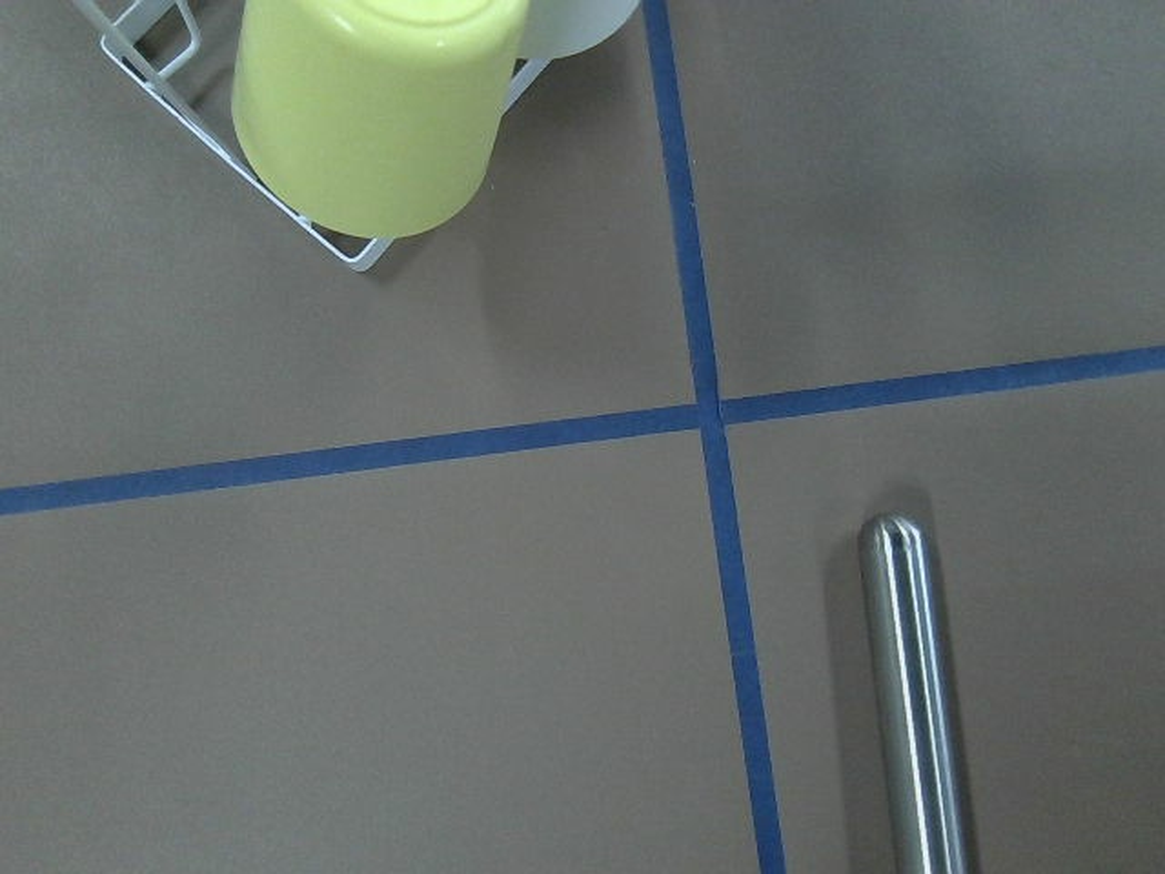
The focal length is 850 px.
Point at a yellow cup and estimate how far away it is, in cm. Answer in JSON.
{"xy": [366, 108], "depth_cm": 19.7}
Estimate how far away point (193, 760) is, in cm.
31.7
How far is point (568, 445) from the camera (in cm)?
32.9
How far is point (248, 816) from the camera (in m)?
0.316
